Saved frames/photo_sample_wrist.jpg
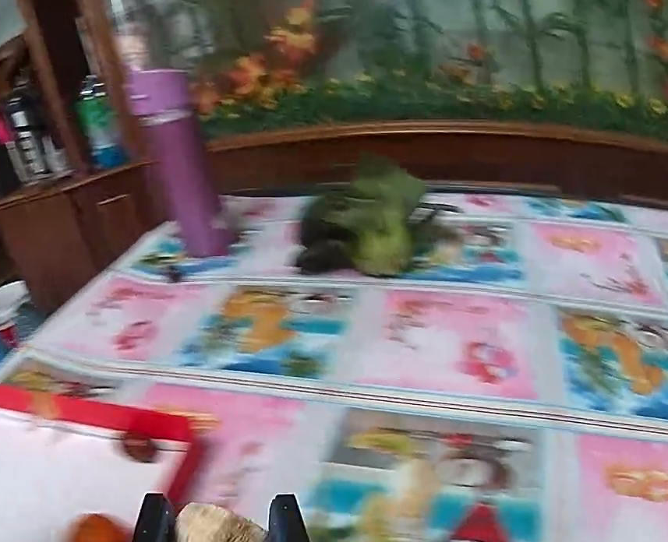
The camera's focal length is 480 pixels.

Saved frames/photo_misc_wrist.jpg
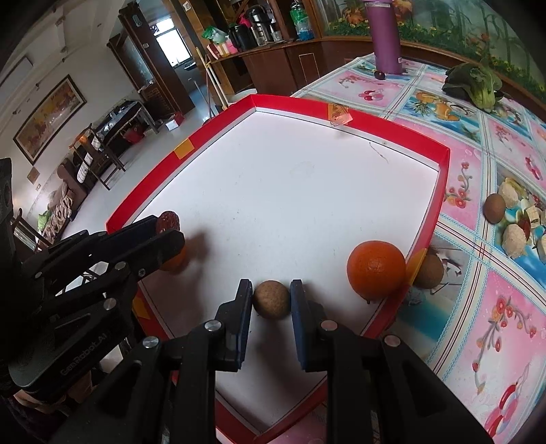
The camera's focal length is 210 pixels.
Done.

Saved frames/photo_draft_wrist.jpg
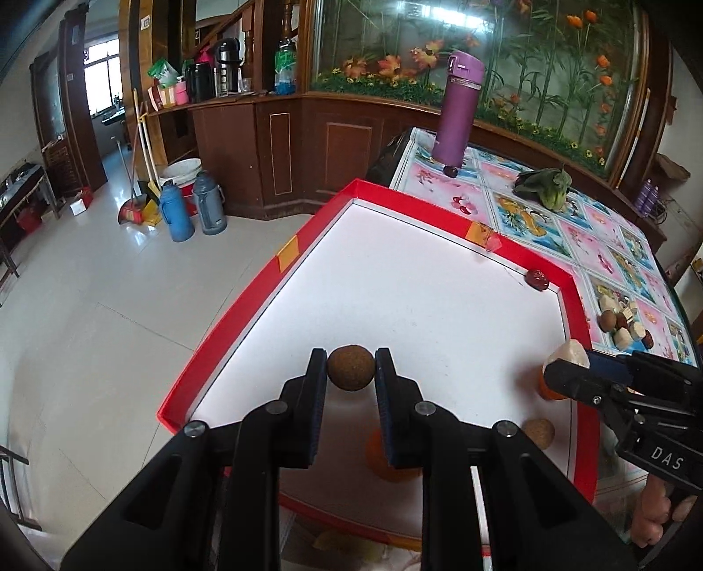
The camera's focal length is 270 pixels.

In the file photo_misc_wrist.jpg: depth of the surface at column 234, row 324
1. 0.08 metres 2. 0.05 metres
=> 1. 0.08 metres
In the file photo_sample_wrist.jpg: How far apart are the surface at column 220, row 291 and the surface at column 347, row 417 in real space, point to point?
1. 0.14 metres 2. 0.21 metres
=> 2. 0.21 metres
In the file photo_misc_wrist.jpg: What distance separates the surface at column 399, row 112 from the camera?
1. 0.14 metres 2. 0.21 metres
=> 2. 0.21 metres
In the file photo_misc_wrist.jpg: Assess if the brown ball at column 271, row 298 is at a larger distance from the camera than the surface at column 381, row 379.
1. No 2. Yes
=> 2. Yes
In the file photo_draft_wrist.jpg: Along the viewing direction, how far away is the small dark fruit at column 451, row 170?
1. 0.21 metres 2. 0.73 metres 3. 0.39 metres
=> 3. 0.39 metres
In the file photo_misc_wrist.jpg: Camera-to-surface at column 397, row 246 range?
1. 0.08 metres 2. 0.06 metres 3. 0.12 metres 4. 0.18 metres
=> 3. 0.12 metres
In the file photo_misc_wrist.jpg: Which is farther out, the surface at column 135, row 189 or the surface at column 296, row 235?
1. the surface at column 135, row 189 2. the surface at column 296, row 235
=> 1. the surface at column 135, row 189
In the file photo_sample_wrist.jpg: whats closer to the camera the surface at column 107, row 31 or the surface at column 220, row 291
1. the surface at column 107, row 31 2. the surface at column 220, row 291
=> 2. the surface at column 220, row 291
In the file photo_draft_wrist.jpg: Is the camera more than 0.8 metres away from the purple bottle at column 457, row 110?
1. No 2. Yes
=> 1. No
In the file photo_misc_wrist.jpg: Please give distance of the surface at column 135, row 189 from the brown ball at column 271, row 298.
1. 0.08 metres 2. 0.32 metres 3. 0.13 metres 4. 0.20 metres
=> 4. 0.20 metres
